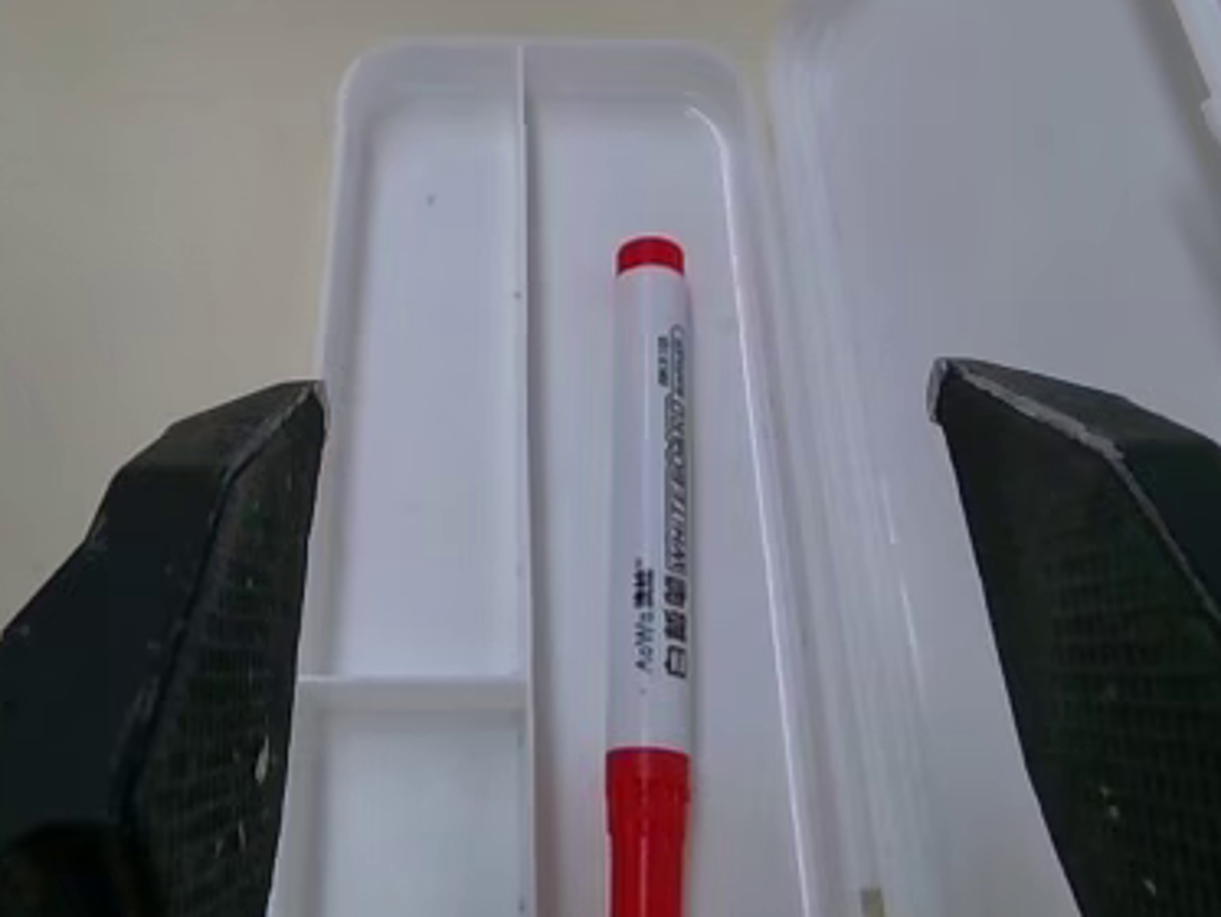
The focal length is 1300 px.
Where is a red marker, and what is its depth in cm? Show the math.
Location: (653, 591)
Edges: (613, 608), (691, 610)
Size in the image = √((691 - 613)² + (610 - 608)²) = 78 px
Physical size ≈ 1.3 cm
Depth = focal length × physical size / size in the image = 1300 × 1.3 / 78 = 21.7 cm
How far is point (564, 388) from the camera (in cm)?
25.0
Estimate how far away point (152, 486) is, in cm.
7.9
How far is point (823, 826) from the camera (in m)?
0.21
